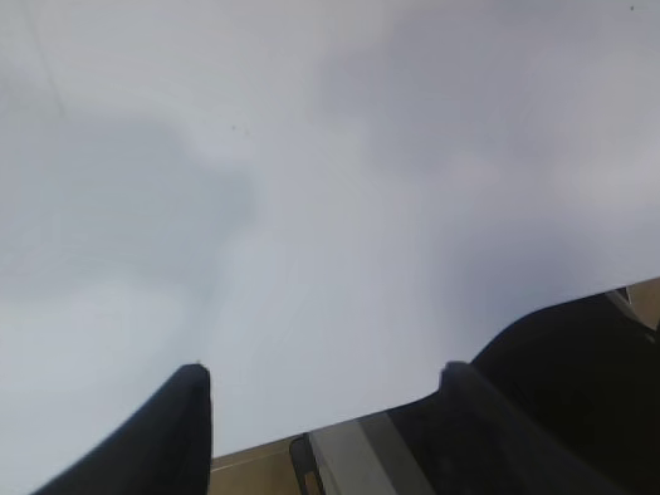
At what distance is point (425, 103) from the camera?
240 mm

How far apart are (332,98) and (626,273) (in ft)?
0.479

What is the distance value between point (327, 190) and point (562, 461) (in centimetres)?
16.7

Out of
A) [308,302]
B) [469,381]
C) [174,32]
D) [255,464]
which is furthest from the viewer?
[255,464]

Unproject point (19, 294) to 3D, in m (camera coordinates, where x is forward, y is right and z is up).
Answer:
(0.228, -0.115, -0.017)

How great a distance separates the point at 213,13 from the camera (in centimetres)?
22.1

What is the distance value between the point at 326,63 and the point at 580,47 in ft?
0.330

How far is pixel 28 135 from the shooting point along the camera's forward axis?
0.218 meters

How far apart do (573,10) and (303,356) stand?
0.172 m

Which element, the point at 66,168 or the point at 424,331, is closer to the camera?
the point at 66,168

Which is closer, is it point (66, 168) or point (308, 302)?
point (66, 168)

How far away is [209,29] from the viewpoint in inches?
8.74

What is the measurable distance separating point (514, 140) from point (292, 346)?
0.398ft

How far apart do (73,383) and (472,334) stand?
16.1cm

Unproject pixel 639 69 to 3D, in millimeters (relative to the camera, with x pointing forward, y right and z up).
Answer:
(252, 123, 71)

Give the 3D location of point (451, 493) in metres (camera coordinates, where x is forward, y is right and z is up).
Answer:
(0.111, 0.021, -0.043)

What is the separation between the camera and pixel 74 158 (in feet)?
0.729

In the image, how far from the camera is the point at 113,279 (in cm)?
23.3

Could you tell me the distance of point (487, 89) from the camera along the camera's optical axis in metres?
0.243

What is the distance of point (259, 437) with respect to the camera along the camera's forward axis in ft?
0.836

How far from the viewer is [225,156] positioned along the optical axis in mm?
231

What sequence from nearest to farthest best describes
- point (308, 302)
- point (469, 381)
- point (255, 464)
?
point (469, 381) < point (308, 302) < point (255, 464)

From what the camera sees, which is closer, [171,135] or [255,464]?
[171,135]
